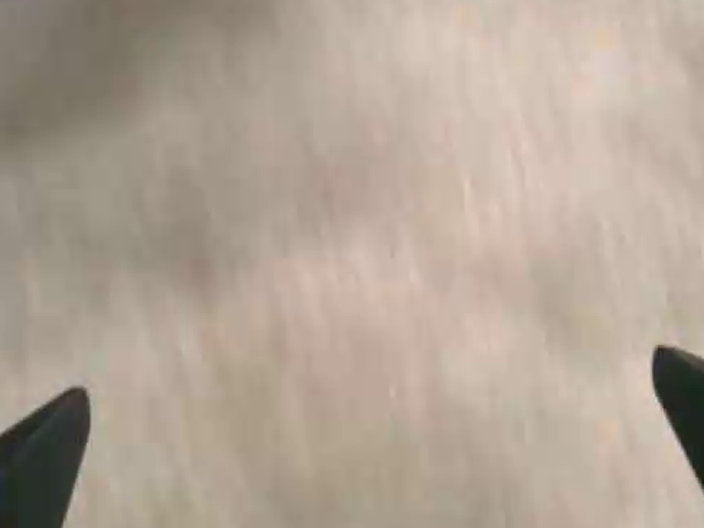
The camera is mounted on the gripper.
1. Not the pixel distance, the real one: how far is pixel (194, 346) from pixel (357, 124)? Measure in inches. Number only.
6.5
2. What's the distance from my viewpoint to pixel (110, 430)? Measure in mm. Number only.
311
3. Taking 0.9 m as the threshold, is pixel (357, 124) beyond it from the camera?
no
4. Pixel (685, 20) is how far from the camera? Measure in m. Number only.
0.562
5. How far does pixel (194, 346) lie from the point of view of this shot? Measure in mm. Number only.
341
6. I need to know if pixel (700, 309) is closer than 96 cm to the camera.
yes
